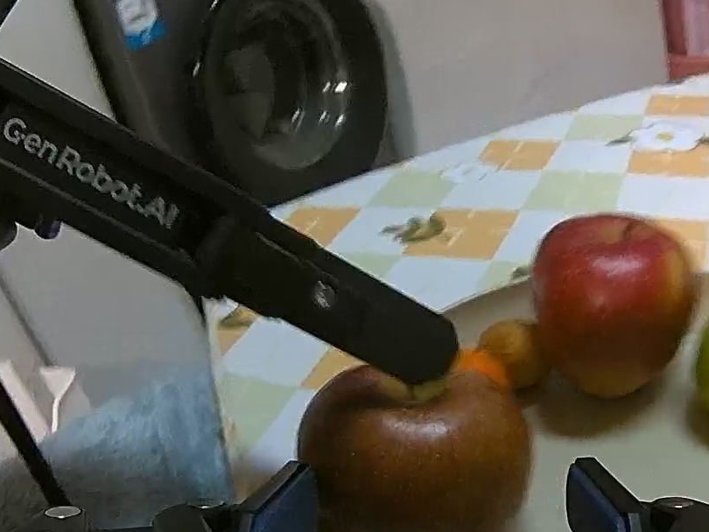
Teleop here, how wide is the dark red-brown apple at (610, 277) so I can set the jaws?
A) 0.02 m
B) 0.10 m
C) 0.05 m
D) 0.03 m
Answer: C
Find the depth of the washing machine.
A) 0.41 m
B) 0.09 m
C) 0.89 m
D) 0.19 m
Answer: C
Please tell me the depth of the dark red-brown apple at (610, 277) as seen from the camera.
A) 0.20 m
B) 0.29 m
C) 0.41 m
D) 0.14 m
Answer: A
